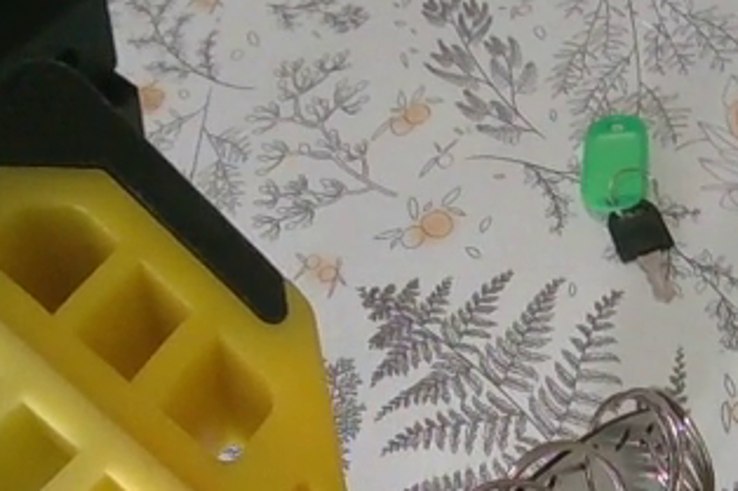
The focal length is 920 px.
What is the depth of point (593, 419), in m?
0.278
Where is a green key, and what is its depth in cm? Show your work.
Location: (614, 170)
Endpoints: (584, 165), (647, 165)
Span in pixels = 647 - 584 = 63 px
Actual span: about 2.1 cm
Depth = focal length * actual span / span in pixels = 920 * 2.1 / 63 = 30.7 cm
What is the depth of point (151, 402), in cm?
9.6
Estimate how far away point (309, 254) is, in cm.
34.4
